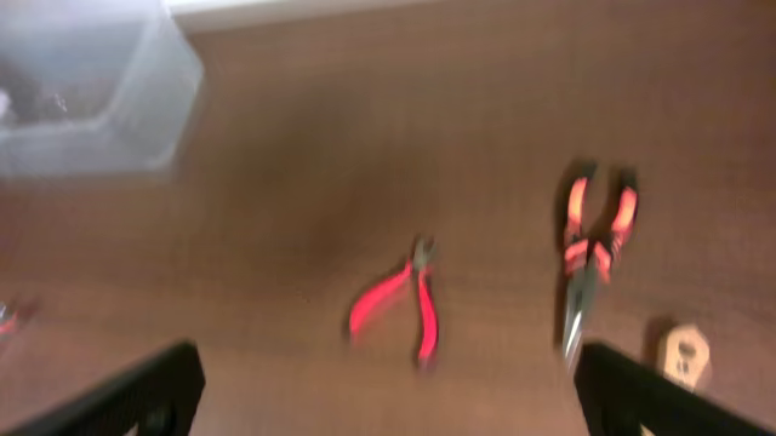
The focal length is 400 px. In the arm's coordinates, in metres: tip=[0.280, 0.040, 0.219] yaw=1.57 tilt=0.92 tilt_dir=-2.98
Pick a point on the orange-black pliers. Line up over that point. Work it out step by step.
Orange-black pliers: at (416, 270)
Where the gripper would land: (446, 399)
Error right in the image: about -0.019 m
Error up in the image: about 0.102 m
Image right, in the arm's axes = (cos(yaw), sin(yaw)) = (cos(1.57), sin(1.57)) = (0.001, 1.000)
Image up, in the arm's axes = (-sin(yaw), cos(yaw)) = (-1.000, 0.001)
Move = error right * image right + error up * image up = -0.019 * (0.001, 1.000) + 0.102 * (-1.000, 0.001) = (-0.102, -0.019) m
Goal = tip + move = (0.280, 0.040) + (-0.102, -0.019) = (0.178, 0.021) m
Distance to move = sqrt((-0.102)^2 + (-0.019)^2) = 0.104 m
Lined up to begin with (within 0.02 m)? 0.104 >= 0.02, so no
